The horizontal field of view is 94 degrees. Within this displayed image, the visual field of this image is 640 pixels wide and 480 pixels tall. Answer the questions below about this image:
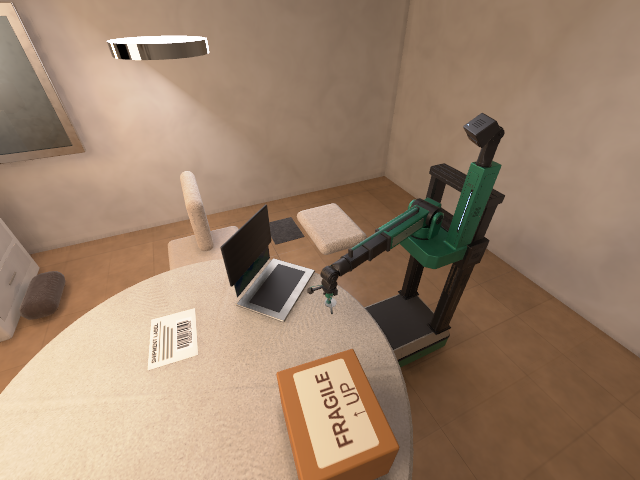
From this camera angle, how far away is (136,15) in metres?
2.498

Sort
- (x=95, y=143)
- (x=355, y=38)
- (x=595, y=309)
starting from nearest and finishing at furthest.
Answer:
(x=595, y=309) < (x=95, y=143) < (x=355, y=38)

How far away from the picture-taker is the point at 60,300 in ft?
8.805

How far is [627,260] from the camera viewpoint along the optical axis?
85.77 inches

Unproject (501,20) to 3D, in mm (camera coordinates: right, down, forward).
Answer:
(1534, -1855, 2538)

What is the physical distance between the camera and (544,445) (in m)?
1.809

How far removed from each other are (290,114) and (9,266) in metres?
3.009

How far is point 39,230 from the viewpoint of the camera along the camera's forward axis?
10.133 feet

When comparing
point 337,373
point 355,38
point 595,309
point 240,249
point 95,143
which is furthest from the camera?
point 355,38

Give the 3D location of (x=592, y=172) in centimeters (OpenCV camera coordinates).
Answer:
(202.7, -50.2, 223.4)

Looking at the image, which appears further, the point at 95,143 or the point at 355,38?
the point at 355,38

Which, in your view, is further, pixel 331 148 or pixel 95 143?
pixel 331 148

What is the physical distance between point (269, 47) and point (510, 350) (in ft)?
11.469

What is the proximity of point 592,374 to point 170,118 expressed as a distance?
164.70 inches

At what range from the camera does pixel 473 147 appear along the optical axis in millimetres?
3098

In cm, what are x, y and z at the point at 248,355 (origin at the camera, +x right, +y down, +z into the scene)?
(-33.9, 54.8, 142.5)

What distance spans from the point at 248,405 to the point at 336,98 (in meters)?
3.418

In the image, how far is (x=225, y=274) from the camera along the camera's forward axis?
1.853 meters

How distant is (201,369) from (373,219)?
2765 millimetres

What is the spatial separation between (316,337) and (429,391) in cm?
109.7

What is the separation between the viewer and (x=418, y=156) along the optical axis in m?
3.867

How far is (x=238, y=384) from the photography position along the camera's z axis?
4.318 feet

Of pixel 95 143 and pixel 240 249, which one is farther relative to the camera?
pixel 95 143
